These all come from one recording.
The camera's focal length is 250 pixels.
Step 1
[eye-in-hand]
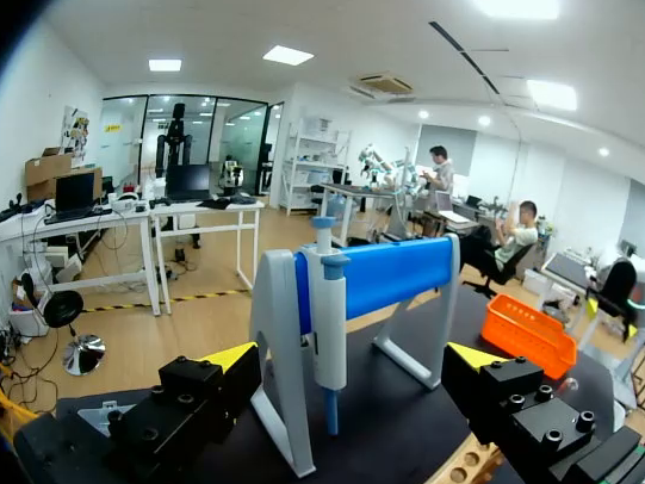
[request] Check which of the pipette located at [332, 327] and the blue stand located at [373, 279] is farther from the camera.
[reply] The blue stand.
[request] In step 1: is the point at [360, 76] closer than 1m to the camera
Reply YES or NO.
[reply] NO.
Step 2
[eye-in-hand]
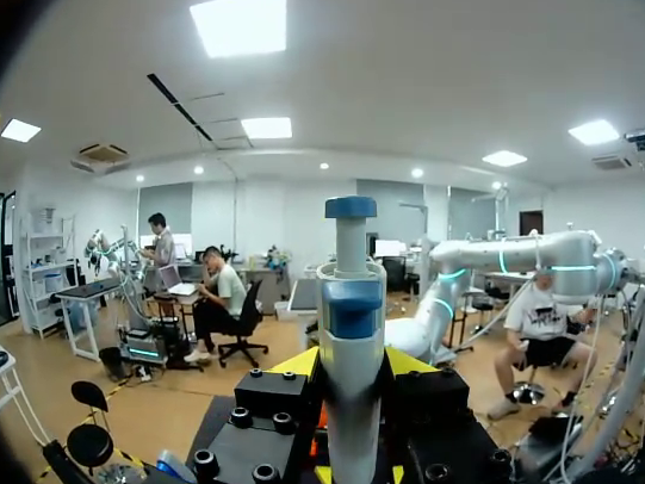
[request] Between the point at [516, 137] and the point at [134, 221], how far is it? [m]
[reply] 7.69m.
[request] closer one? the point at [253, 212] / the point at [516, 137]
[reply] The point at [516, 137].
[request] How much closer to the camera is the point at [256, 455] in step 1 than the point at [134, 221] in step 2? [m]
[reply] 4.72m.
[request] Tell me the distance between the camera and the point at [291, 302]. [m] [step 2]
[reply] 2.02m.
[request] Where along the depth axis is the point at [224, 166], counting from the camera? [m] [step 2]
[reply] 4.21m.
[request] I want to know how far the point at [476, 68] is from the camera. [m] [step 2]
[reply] 1.39m.
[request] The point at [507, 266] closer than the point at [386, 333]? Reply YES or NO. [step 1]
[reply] NO.
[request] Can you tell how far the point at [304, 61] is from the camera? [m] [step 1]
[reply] 3.09m.
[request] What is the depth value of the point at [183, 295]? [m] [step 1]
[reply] 1.80m.
